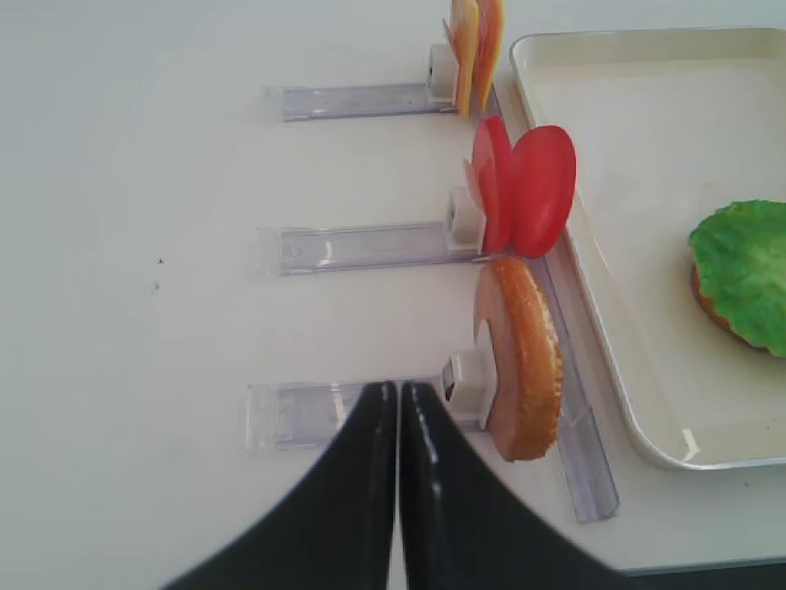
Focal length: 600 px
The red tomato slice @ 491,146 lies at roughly 341 millimetres from the camera.
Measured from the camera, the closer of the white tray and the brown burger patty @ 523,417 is the brown burger patty.
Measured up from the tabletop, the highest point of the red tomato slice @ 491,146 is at 82 millimetres.
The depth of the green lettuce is 373 millimetres.
